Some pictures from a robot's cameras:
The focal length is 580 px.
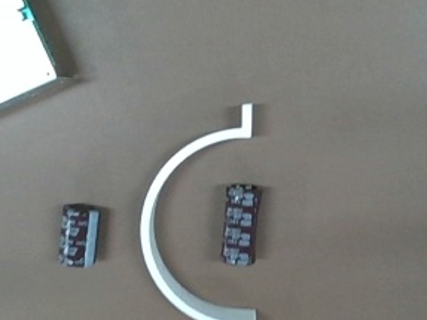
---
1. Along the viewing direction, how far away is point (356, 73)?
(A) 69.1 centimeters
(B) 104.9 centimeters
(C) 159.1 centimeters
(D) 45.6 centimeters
D
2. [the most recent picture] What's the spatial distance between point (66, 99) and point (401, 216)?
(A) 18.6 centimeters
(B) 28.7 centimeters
B
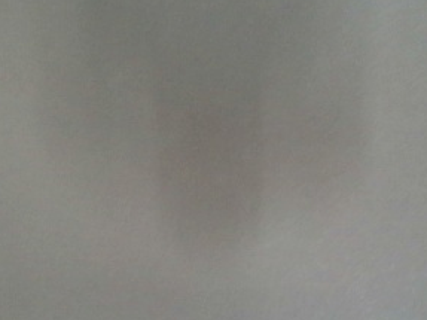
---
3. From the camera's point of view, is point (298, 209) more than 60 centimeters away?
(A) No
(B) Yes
A
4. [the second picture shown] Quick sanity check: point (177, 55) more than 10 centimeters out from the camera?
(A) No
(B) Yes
B
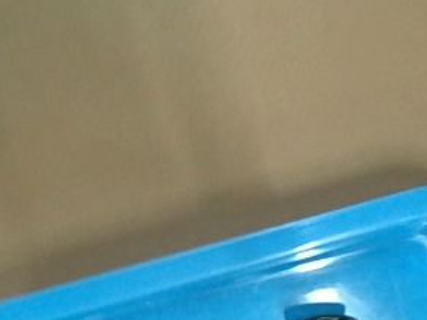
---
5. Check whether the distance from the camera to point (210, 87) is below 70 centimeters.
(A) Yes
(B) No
A
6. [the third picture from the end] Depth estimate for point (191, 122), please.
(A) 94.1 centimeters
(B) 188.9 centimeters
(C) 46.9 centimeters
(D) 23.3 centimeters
C
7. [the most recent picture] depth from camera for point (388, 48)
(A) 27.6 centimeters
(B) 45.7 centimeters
A
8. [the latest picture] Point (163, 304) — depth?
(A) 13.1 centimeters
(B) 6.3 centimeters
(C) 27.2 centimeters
C
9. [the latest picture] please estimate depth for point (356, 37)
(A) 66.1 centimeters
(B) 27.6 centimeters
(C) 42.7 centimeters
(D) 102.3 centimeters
B
